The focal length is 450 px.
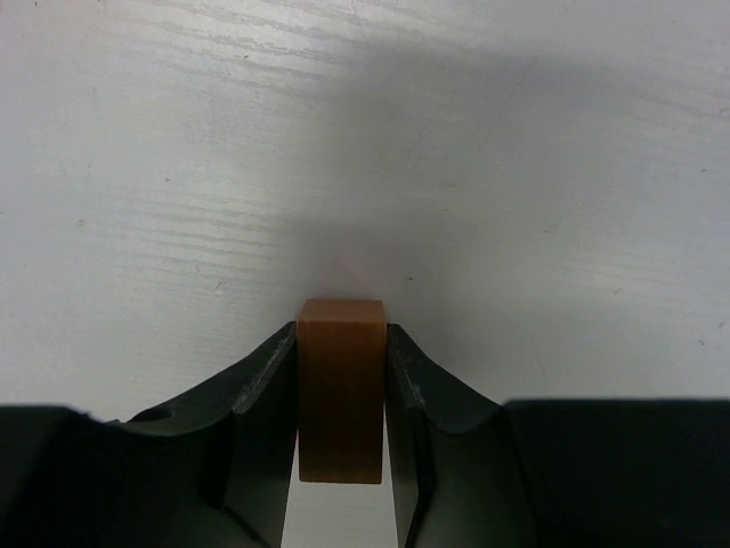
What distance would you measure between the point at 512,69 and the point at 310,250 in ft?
0.252

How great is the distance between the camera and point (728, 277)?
145 millimetres

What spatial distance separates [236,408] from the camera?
0.260 ft

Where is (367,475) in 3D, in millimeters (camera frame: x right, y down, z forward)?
(2, 58, 133)

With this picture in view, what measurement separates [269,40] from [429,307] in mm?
91

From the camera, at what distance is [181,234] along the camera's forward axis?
0.448ft

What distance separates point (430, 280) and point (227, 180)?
6.9cm

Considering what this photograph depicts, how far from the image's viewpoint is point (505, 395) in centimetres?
16.1

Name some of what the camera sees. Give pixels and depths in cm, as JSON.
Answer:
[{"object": "tan wooden block", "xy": [340, 389], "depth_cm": 12.7}]

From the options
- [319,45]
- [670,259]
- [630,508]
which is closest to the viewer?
[630,508]

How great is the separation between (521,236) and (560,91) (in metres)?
0.042

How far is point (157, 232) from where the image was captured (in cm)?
13.6

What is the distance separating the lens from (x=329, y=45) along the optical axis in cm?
11.7

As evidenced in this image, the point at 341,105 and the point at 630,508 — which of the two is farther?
the point at 341,105

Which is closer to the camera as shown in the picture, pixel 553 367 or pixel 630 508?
pixel 630 508

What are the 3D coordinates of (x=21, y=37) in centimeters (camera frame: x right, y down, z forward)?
(-8.9, -6.4, 11.6)

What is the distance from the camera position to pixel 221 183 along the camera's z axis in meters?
0.131

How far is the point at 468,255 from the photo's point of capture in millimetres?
141
